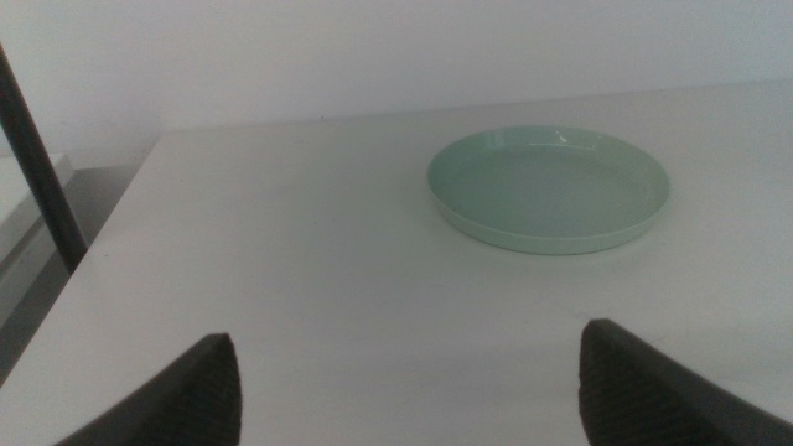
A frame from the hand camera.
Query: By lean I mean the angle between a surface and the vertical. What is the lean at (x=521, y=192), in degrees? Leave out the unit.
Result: 90
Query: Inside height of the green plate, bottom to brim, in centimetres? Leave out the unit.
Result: 1.5
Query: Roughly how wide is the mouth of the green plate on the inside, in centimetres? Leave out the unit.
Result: 18.2
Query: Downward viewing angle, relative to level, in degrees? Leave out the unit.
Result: 32
